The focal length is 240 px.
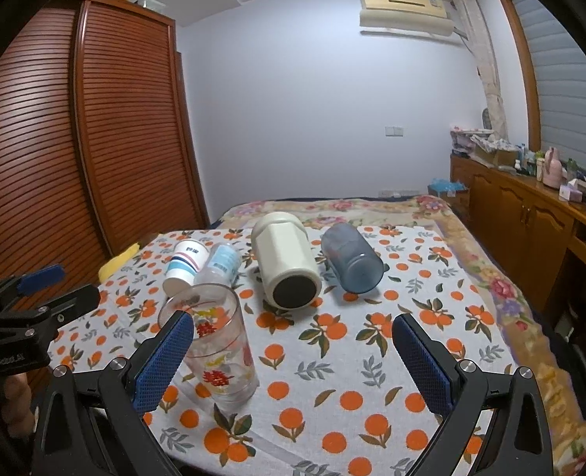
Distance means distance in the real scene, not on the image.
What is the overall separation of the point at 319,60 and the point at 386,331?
87.30 inches

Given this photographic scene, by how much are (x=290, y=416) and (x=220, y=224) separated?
1.217 m

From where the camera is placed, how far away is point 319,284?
0.282m

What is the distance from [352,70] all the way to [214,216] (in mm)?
2058

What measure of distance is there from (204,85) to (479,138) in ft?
8.062

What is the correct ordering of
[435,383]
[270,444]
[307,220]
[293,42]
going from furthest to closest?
[293,42]
[307,220]
[270,444]
[435,383]

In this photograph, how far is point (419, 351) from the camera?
0.253ft

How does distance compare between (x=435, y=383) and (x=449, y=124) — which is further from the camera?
(x=449, y=124)

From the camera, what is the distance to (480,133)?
1.404 m

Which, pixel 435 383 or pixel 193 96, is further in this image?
pixel 193 96

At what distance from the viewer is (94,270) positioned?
69.2cm

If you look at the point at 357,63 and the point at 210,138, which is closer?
the point at 357,63

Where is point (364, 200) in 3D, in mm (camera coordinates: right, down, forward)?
(455, -238, 1473)

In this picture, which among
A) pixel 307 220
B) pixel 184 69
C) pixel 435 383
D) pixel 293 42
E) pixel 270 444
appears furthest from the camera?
pixel 184 69

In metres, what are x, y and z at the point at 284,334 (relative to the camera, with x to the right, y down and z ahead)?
(-0.009, 0.111, 0.261)

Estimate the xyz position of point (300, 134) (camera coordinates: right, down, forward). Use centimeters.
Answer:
(6.9, -93.8, 204.8)

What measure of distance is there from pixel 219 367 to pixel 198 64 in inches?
103.17

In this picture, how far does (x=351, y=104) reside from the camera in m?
1.847

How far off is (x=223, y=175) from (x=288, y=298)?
2281mm

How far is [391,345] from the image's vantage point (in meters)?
0.225

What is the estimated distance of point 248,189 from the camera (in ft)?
7.768

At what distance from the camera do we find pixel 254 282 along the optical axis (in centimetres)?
36.0

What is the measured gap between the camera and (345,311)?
0.936 feet
